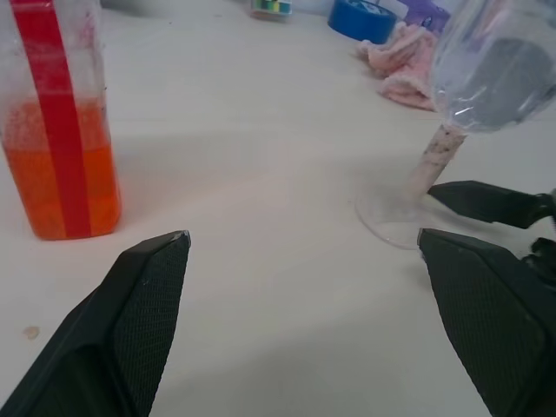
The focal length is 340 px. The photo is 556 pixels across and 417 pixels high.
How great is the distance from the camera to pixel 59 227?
0.173m

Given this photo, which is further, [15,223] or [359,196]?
[359,196]

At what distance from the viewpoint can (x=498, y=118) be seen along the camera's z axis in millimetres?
182

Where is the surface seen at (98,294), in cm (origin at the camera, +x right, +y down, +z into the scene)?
(-3.4, 1.6, 6.5)

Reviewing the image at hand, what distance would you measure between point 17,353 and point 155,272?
0.353 feet

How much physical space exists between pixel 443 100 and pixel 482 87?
0.020 meters

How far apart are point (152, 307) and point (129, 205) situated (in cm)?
15.0

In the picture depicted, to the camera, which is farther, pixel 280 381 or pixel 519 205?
pixel 519 205

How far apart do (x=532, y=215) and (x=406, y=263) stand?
0.100 m

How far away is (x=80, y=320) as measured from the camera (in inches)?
2.39

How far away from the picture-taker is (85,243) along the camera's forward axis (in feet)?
0.599

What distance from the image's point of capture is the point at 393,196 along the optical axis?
278 millimetres

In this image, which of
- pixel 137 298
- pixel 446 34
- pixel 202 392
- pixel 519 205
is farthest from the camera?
pixel 519 205

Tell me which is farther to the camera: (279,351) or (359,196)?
(359,196)

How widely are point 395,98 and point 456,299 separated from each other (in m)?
0.402

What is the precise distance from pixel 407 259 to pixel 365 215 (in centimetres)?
4.4

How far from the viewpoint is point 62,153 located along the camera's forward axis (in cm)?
15.1

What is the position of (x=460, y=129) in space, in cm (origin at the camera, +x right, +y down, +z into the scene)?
(10.5, -4.6, 19.6)

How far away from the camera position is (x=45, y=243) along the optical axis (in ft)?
0.579

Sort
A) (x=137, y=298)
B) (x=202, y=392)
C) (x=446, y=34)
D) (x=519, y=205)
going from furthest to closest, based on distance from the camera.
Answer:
1. (x=519, y=205)
2. (x=446, y=34)
3. (x=202, y=392)
4. (x=137, y=298)

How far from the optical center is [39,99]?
13.6 cm

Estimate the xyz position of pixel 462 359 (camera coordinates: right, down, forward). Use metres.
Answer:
(0.044, 0.035, 0.080)

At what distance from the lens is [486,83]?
17.3 cm
